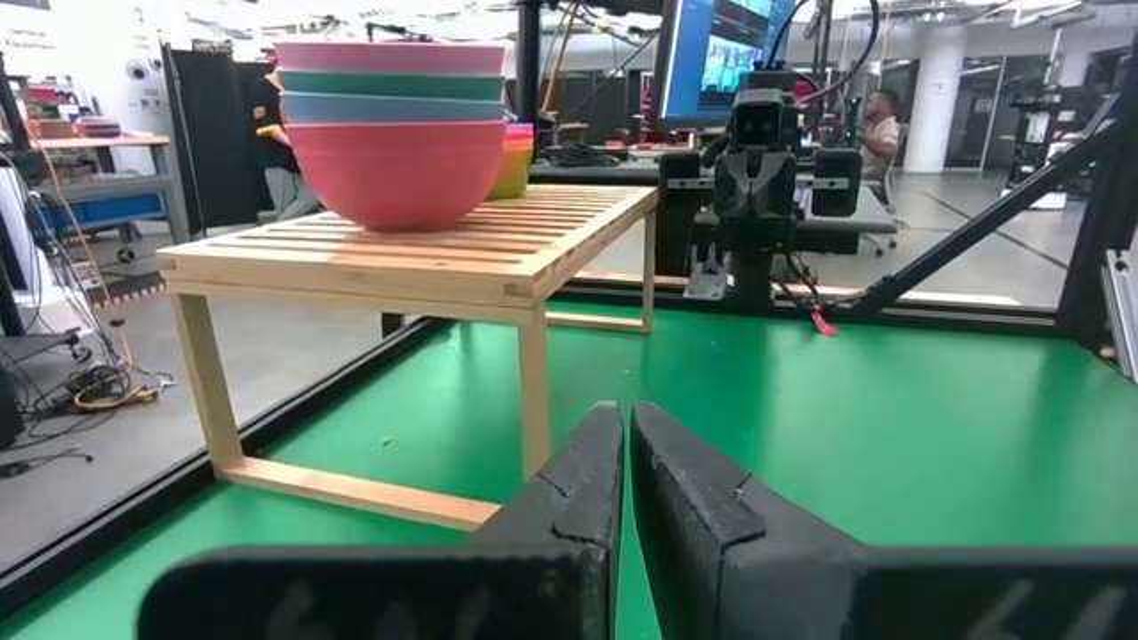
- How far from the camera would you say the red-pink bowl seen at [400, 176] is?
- Looks like 35.1 cm.
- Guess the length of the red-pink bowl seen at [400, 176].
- I'd say 12.2 cm.
